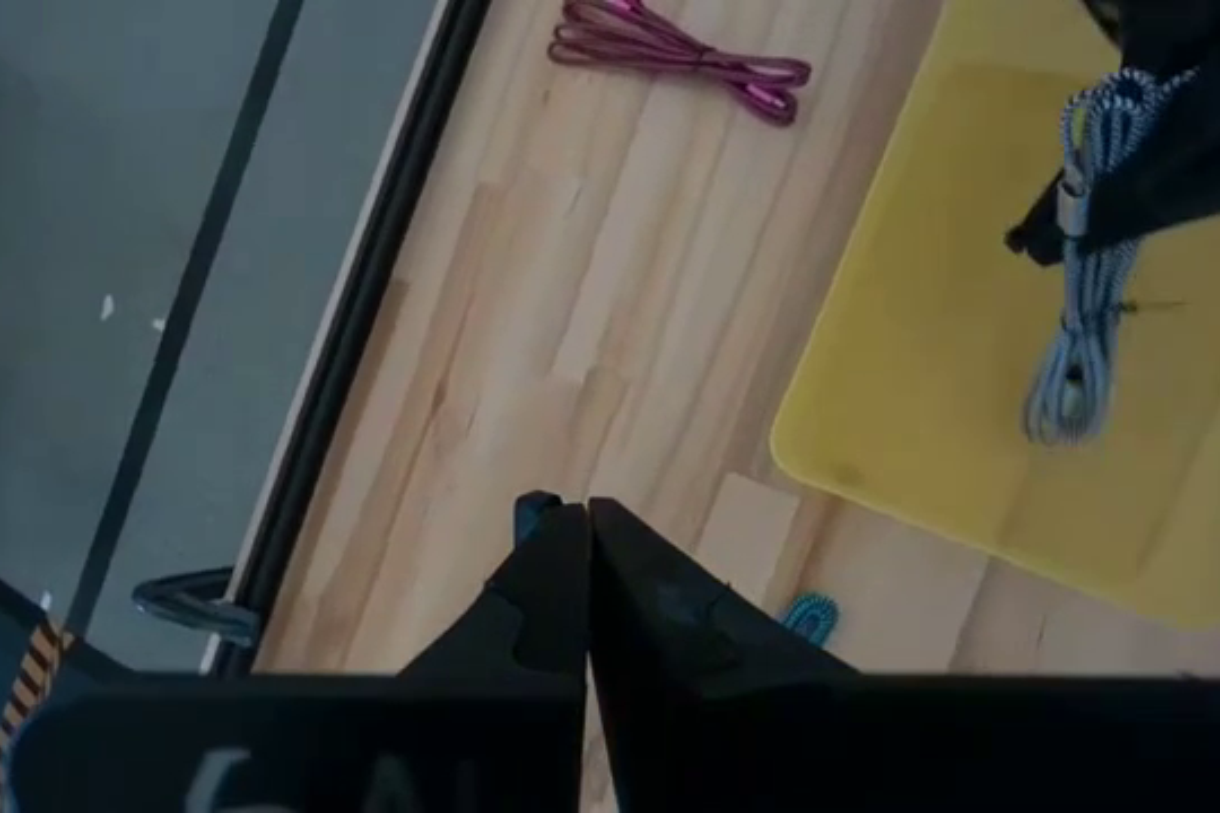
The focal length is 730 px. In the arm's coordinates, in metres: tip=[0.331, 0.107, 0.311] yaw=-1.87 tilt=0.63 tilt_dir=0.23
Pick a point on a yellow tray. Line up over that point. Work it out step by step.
Yellow tray: at (1112, 511)
Where the gripper would land: (751, 549)
Error right in the picture: about 0.169 m
Error up in the picture: about 0.016 m
Picture right, in the arm's axes = (cos(yaw), sin(yaw)) = (cos(-1.87), sin(-1.87)) = (-0.295, -0.956)
Picture up, in the arm's axes = (-sin(yaw), cos(yaw)) = (0.956, -0.295)
Move = error right * picture right + error up * picture up = 0.169 * (-0.295, -0.956) + 0.016 * (0.956, -0.295) = (-0.035, -0.166) m
Goal = tip + move = (0.331, 0.107) + (-0.035, -0.166) = (0.296, -0.059) m
Distance to move = sqrt((-0.035)^2 + (-0.166)^2) = 0.170 m
Lined up already (within 0.02 m)? 0.170 >= 0.02, so no
